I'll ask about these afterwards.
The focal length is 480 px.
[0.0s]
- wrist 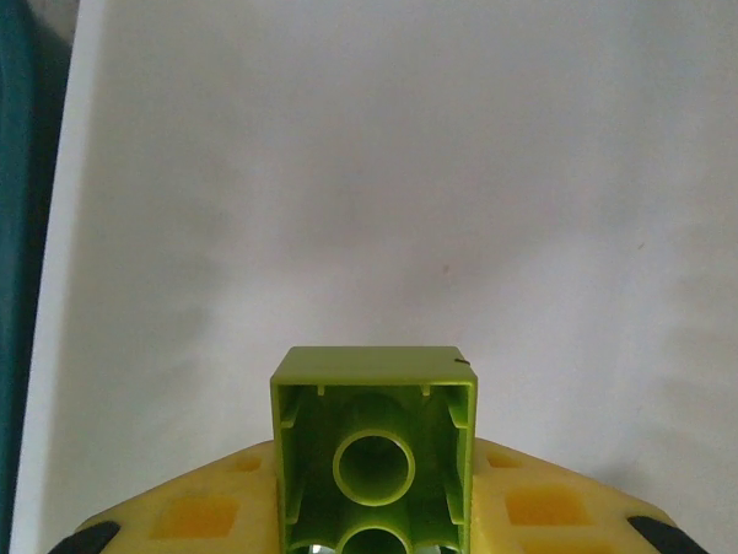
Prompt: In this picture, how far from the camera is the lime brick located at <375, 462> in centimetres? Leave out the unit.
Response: 7.8

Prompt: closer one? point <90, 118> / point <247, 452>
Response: point <247, 452>

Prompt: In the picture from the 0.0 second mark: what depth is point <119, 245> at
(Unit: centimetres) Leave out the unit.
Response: 13.6

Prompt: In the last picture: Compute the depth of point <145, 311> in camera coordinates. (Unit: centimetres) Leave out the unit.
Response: 13.6

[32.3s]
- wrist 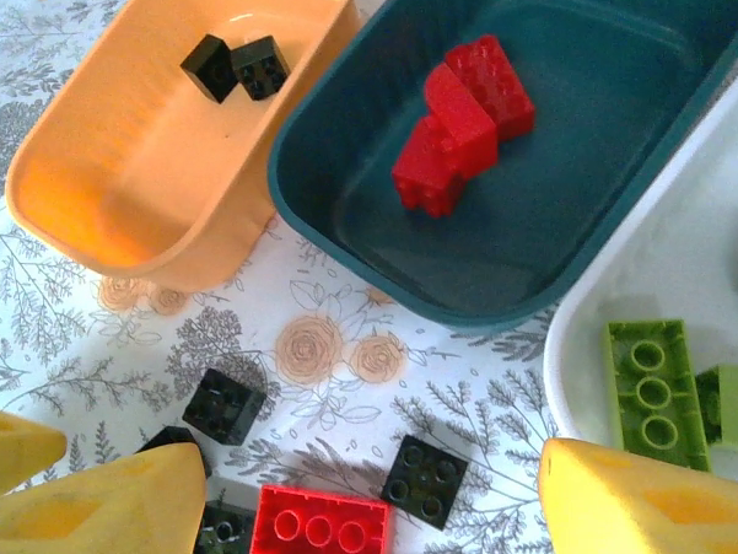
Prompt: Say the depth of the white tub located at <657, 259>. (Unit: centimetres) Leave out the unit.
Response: 23.8

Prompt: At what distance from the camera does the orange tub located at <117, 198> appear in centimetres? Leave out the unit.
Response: 35.0

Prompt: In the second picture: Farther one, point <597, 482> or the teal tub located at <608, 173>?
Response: teal tub located at <608, 173>

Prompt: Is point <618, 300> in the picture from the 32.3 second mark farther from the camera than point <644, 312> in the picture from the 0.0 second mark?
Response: Yep

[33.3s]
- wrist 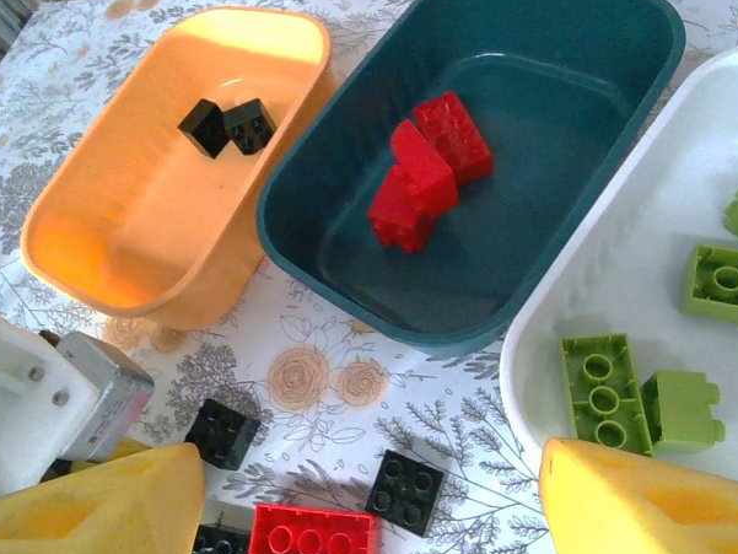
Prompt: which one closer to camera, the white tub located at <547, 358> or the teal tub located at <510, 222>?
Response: white tub

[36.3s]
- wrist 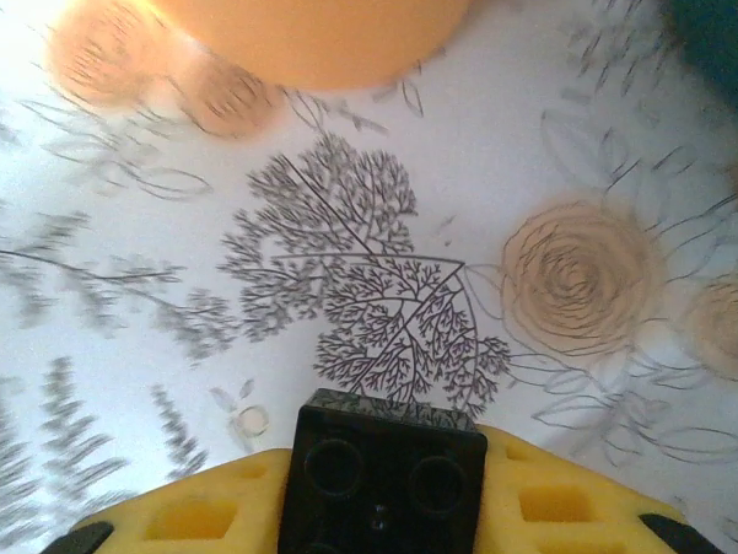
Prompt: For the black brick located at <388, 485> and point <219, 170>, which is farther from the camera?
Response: point <219, 170>

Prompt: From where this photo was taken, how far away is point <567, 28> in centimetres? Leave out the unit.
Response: 13.0

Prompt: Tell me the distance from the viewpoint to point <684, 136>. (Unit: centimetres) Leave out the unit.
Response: 12.4

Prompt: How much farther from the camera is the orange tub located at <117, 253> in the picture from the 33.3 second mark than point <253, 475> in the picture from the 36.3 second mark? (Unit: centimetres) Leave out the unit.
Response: 30.3

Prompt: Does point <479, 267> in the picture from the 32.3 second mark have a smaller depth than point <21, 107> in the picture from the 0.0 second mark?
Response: Nope

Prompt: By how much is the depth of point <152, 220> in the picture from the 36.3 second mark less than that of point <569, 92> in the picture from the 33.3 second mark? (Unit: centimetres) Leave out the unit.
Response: 19.6

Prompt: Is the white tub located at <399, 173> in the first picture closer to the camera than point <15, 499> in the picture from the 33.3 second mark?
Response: Nope

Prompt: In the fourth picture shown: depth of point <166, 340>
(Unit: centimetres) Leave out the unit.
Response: 12.8

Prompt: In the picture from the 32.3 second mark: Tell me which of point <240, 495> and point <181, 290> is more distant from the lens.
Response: point <181, 290>

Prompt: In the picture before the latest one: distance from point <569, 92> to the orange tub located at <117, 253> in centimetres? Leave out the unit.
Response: 35.7

